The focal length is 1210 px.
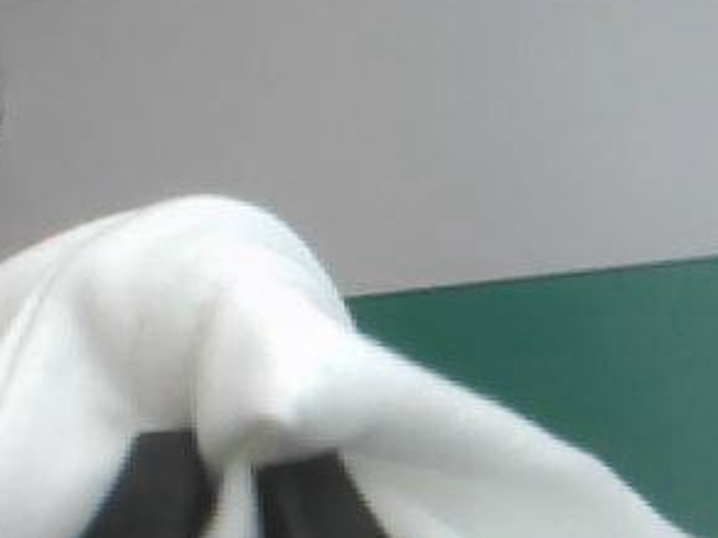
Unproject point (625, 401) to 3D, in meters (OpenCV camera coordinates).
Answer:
(0.123, 0.061, 0.589)

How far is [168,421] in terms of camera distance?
0.409ft

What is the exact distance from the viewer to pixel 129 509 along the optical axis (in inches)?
3.85

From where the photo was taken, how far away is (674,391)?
58.6cm

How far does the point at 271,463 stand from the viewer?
109 millimetres

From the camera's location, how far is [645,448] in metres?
0.569

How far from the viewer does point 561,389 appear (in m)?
0.601

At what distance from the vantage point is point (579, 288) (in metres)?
0.644

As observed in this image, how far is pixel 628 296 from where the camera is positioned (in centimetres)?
63.3

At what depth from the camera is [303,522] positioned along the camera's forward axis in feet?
0.319

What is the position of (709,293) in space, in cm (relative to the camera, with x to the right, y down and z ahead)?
(17.0, 1.1, 62.3)
